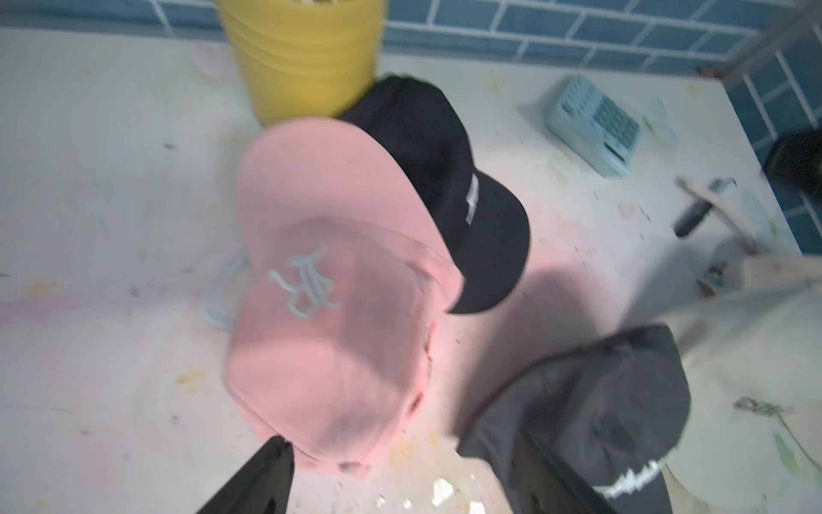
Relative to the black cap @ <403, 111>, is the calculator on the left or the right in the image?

Right.

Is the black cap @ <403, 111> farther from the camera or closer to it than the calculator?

Closer.

